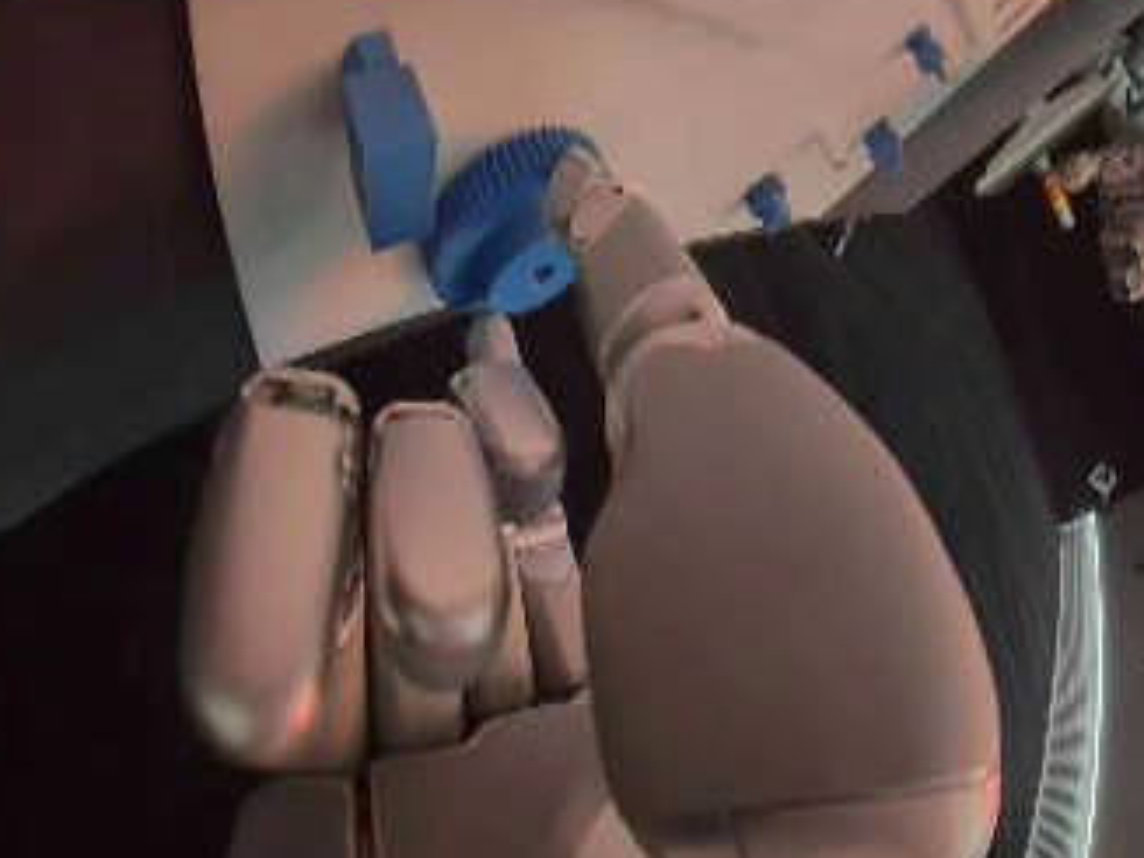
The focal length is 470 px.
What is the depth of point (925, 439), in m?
1.22
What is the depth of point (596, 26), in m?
0.09
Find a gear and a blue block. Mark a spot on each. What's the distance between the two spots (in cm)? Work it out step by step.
Gear: pixel (502, 222), depth ≈ 11.4 cm
Blue block: pixel (383, 141), depth ≈ 6.1 cm
Gap in the image plane ≈ 1.0 cm
Depth gap = 11.4 - 6.1 = 5.3 cm
Total distance = sqrt(gap in the image plane^2 + depth gap^2) = sqrt(1.0^2 + 5.3^2) = 5.4 cm
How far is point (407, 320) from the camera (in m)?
0.15
